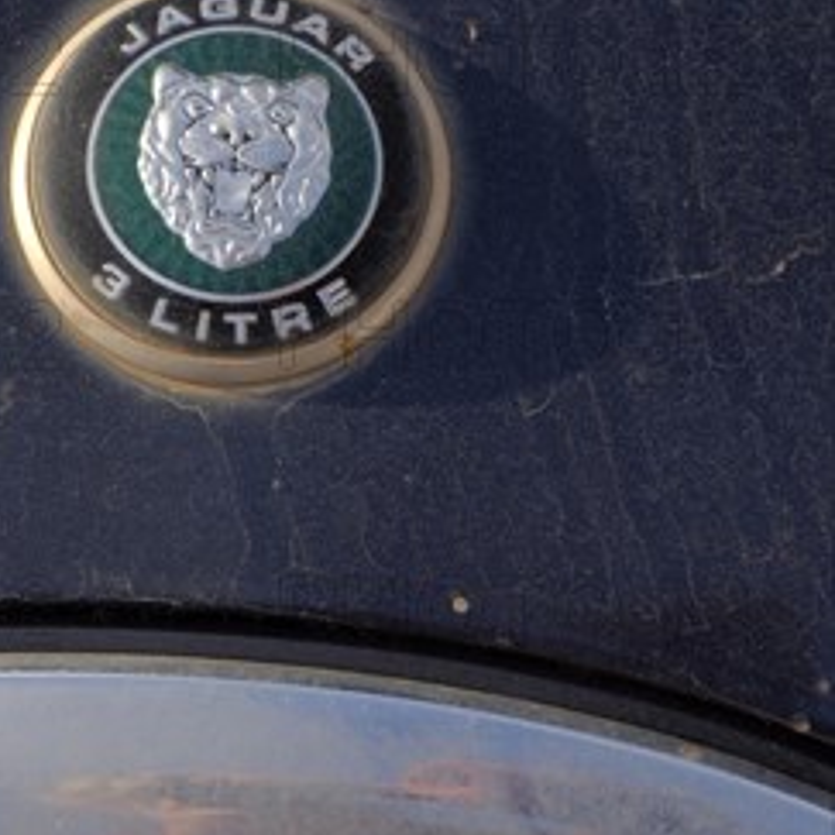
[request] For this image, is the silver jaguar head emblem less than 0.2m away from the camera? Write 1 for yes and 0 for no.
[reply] 0
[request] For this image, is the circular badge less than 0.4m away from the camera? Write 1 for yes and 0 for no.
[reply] 0
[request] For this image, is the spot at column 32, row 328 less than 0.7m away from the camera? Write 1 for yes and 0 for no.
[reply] 1
